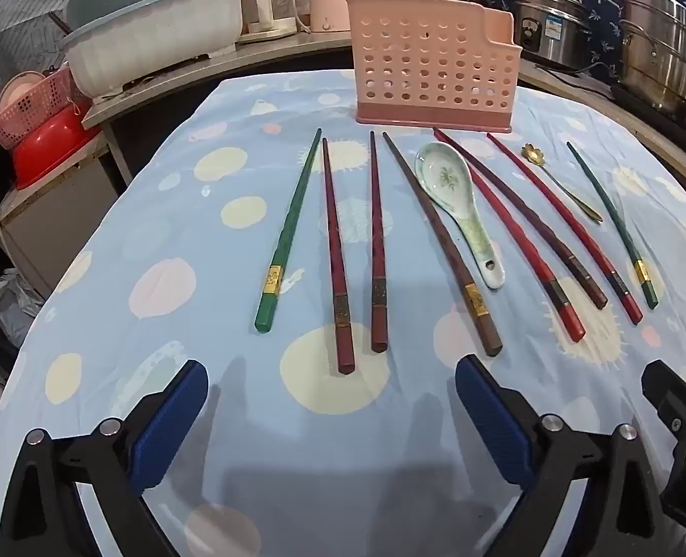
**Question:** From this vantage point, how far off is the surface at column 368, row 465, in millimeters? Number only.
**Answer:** 104

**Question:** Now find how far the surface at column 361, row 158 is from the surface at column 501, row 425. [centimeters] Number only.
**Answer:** 23.7

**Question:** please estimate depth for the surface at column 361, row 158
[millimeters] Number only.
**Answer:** 259

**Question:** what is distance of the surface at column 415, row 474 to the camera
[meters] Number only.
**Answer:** 0.101

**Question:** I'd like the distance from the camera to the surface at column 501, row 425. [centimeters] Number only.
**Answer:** 7.6

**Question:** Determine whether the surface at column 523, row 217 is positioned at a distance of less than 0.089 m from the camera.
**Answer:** No.

